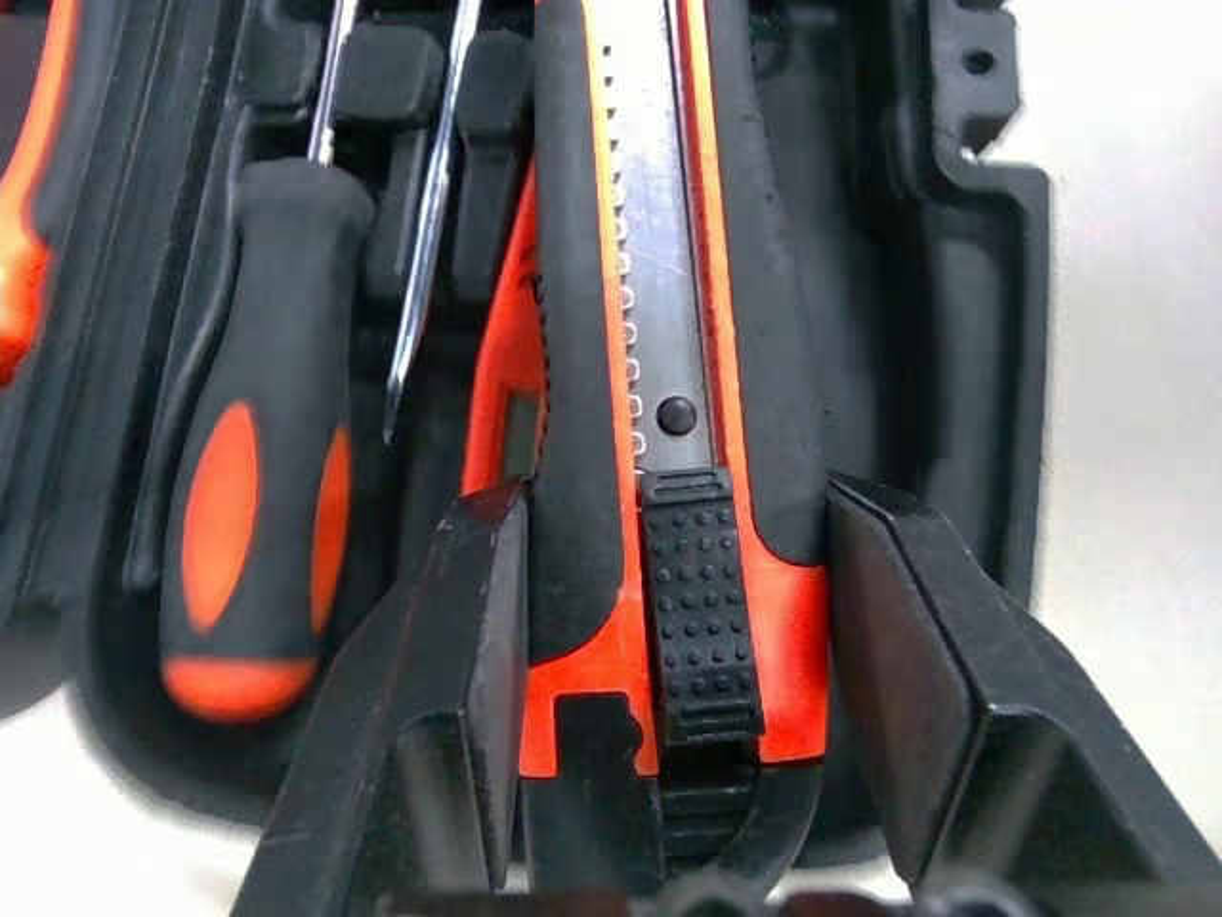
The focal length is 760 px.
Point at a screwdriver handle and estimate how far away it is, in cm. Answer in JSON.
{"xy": [258, 553], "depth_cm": 10.6}
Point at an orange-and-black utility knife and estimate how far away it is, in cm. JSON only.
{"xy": [652, 383], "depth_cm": 10.0}
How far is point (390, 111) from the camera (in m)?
0.127
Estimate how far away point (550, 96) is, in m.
0.110
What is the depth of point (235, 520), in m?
0.107
